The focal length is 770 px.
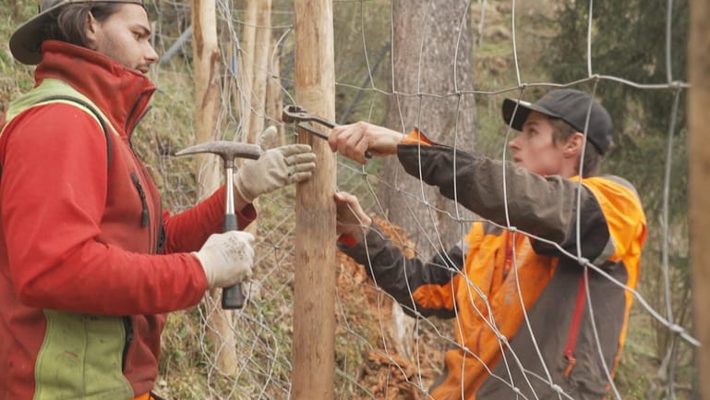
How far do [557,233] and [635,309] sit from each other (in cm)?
1067

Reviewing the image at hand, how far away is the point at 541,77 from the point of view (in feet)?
31.5

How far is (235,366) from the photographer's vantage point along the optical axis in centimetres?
450

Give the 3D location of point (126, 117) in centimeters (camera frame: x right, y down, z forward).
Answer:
(-63, -23, 217)

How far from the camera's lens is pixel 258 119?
4.82m

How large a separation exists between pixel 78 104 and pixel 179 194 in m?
3.69

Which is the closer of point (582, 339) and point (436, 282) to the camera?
point (582, 339)

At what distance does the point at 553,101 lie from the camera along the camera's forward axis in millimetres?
2686

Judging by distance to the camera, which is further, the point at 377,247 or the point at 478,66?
the point at 478,66

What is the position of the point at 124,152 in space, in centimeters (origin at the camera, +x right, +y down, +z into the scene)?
(-60, -12, 203)

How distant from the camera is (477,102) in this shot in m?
11.5

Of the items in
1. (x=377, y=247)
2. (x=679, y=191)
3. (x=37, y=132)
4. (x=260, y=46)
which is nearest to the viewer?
(x=37, y=132)

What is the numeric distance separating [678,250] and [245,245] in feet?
26.4

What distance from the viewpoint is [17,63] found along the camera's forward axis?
5814 mm

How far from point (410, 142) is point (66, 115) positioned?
0.98 m

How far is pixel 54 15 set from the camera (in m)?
2.15

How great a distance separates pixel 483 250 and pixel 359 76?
8.10 metres

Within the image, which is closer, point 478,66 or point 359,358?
point 359,358

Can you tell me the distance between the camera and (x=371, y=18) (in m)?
11.0

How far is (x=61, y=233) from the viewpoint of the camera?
174 cm

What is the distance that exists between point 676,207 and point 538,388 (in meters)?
5.86

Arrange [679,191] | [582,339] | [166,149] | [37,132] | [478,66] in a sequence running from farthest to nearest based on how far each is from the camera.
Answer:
[478,66], [679,191], [166,149], [582,339], [37,132]

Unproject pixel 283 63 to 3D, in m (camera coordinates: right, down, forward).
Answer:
(-0.75, -1.45, 8.26)
